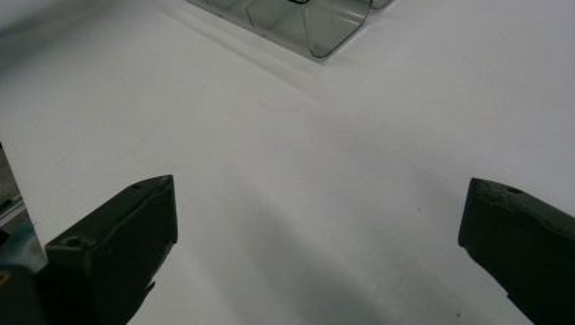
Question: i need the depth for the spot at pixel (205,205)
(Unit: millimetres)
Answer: 161 mm

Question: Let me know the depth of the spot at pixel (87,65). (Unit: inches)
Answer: 10.4 in

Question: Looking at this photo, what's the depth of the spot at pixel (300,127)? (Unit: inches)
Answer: 6.8 in

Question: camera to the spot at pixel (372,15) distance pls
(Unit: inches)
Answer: 8.2 in

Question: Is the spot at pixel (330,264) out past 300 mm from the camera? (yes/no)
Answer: no

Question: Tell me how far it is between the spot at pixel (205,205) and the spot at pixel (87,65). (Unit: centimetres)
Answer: 20.4 cm

